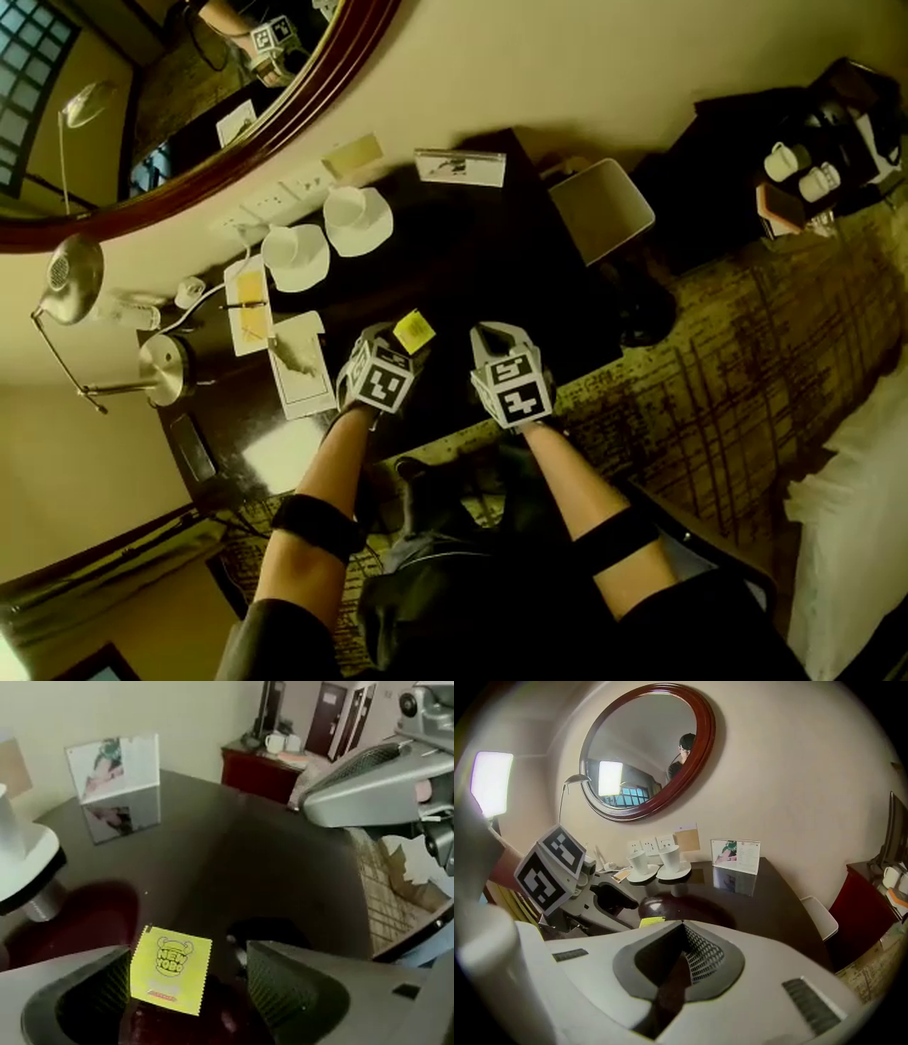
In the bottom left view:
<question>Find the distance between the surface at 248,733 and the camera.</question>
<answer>48.3 in</answer>
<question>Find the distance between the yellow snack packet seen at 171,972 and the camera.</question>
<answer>5.5 in</answer>
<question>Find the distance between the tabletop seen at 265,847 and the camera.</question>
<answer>11.0 in</answer>
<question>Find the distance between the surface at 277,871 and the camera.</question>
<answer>9.9 in</answer>
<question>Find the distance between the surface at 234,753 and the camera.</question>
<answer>37.5 in</answer>
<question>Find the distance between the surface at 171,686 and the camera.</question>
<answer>15.7 in</answer>
